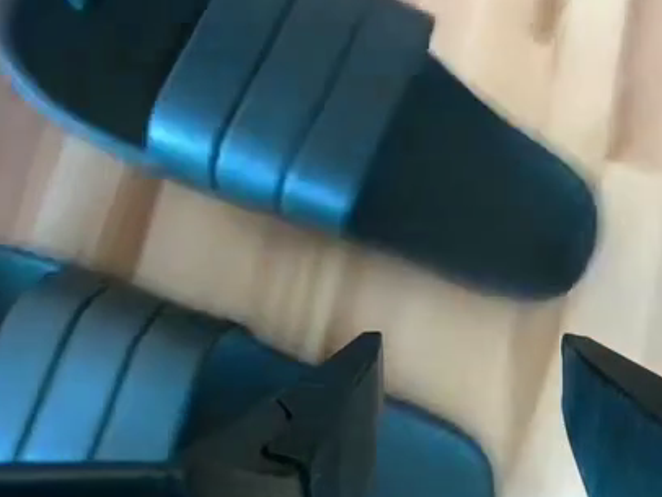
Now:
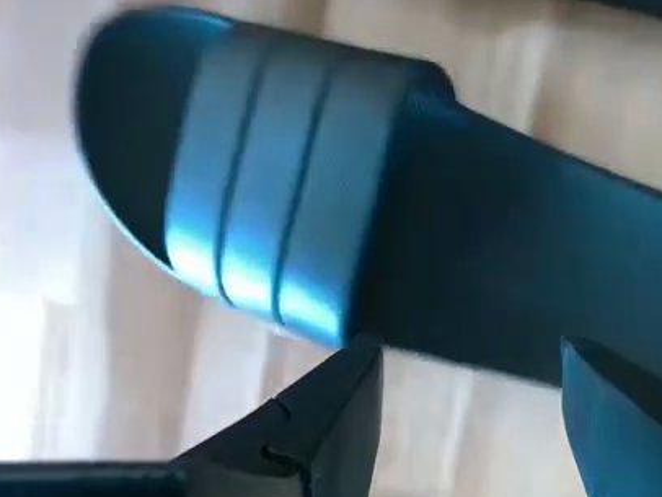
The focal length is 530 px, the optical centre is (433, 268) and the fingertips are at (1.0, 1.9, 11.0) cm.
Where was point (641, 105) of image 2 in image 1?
[411, 328]
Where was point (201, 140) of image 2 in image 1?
[0, 381]
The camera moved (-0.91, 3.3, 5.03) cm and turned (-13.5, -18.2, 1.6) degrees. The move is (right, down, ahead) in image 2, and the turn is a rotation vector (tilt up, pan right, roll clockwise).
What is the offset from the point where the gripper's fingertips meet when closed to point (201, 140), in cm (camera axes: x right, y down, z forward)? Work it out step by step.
Same point in image 1: (0, 381)
Lens distortion: small
Corrected for the turn = (0, 381) rotated by (13.5, 18.2, -1.6) degrees = (236, 253)
Disparity in y = 253 - 140 = 113 px
Pixels from centre = 253 - 268 = -15 px
Depth = (focal length × move down - pixels from centre × move ahead) / disparity = (530 × 3.3 - (-15) × 5.03) / 113 = (1749 - (-75.45)) / 113 = 1824.45 / 113 = 16.1 cm
Right of the camera = (x - centre x) × depth / focal length = (201 - 433) × 16.1 / 530 = -7.0 cm
Down from the camera = (y - centre y) × depth / focal length = (140 - 268) × 16.1 / 530 = -3.9 cm
From the fingertips = (right, down, depth) - fingertips = (-7.0, -3.9, 16.1) - (1.0, 1.9, 11.0) = (-8.0, -5.8, 5.1) cm
Would the fingertips close on that exact spot? no
